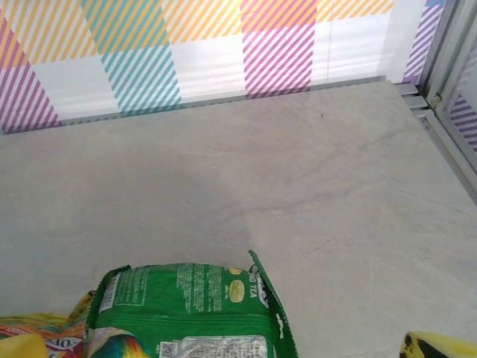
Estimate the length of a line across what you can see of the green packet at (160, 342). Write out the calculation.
Actual size ≈ 14.5 cm
Opposite edges: (86, 342), (294, 342)
Size in the image = 294 - 86 = 208 px
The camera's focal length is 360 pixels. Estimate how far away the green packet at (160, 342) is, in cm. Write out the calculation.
Depth = focal length · actual size / size in the image = 360 · 14.5 / 208 = 25.1 cm
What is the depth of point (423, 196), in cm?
34.2
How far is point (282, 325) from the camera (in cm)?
25.3
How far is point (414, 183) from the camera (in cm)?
35.3
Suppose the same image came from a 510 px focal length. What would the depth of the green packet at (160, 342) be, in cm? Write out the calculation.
Depth = focal length · actual size / size in the image = 510 · 14.5 / 208 = 35.6 cm
